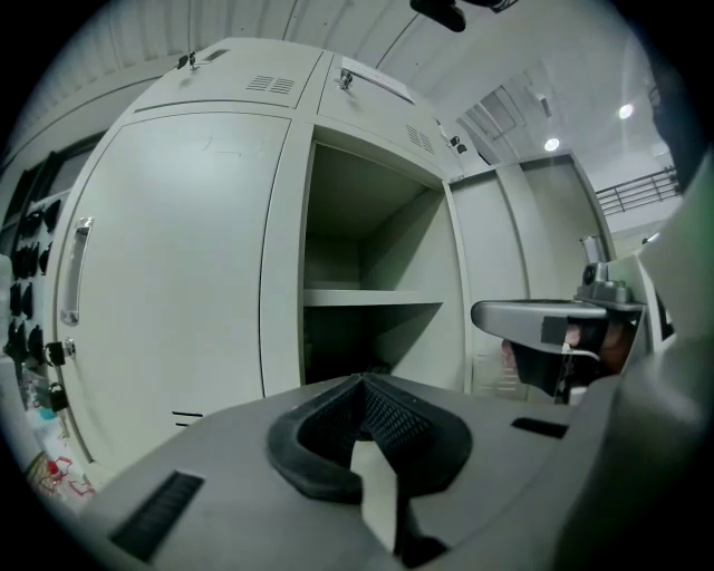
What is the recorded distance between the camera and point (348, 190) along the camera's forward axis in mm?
312

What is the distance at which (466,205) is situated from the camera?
0.842ft

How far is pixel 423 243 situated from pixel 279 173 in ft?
0.989

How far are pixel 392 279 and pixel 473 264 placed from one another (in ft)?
0.739

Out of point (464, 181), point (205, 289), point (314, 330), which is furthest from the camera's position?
point (314, 330)

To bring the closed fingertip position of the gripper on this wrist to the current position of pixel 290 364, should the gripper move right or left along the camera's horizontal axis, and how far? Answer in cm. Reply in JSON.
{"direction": "left", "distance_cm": 6.3}

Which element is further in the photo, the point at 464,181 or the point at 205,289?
the point at 464,181

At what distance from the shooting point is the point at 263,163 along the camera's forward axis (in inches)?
5.17

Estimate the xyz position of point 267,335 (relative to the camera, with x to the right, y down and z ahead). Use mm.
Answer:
(-71, 38, 118)

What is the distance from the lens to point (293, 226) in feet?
0.455

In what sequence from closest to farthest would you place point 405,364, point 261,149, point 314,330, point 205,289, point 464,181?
point 205,289 → point 261,149 → point 464,181 → point 405,364 → point 314,330

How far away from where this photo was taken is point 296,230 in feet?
0.457

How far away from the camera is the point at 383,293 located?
224mm

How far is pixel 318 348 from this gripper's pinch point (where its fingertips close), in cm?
43.0

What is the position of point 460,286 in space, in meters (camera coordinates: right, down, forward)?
(0.173, 0.000, 0.264)

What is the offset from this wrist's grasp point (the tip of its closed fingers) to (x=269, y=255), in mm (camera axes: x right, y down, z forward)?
(-81, -78, 17)

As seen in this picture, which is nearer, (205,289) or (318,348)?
(205,289)

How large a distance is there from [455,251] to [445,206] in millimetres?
92

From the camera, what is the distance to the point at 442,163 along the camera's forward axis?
286 millimetres

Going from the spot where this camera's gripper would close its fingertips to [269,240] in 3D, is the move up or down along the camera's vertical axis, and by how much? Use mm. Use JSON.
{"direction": "up", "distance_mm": 92}

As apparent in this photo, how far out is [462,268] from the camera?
247mm

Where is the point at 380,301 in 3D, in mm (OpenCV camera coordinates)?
(29, 21, 221)

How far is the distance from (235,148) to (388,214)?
37.0 centimetres

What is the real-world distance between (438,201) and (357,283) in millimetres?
389

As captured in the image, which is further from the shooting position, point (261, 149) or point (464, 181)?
point (464, 181)

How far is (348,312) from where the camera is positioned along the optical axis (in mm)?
560

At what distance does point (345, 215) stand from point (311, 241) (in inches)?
6.97
